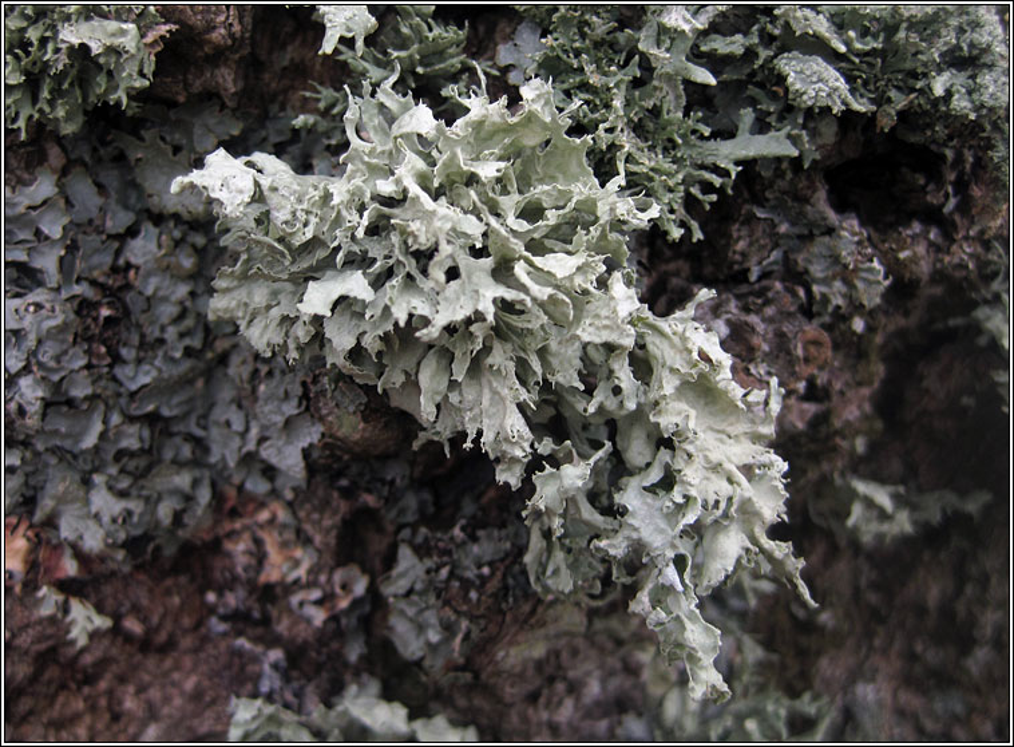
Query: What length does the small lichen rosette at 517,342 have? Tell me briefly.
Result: About 0.060 metres, I think.
